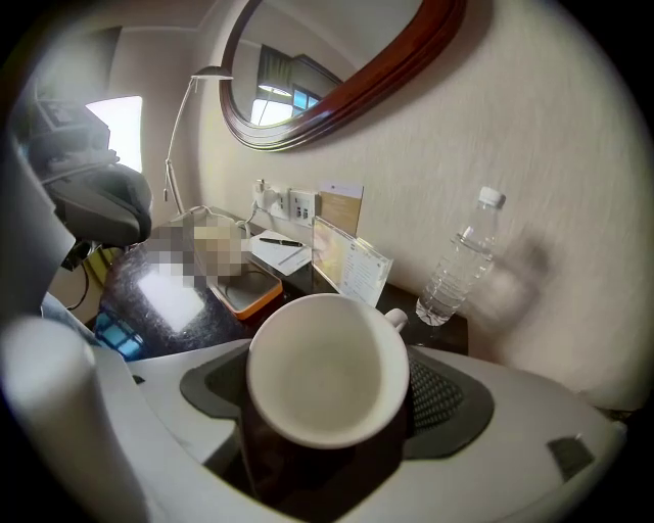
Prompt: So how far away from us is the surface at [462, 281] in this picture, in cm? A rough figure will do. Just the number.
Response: 17

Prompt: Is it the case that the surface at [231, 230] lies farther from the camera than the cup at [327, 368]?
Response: Yes.

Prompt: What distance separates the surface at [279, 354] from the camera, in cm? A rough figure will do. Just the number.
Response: 9

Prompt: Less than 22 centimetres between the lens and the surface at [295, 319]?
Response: Yes.

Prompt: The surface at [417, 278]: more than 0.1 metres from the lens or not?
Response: Yes.

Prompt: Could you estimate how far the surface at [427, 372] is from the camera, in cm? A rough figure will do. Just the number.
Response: 6

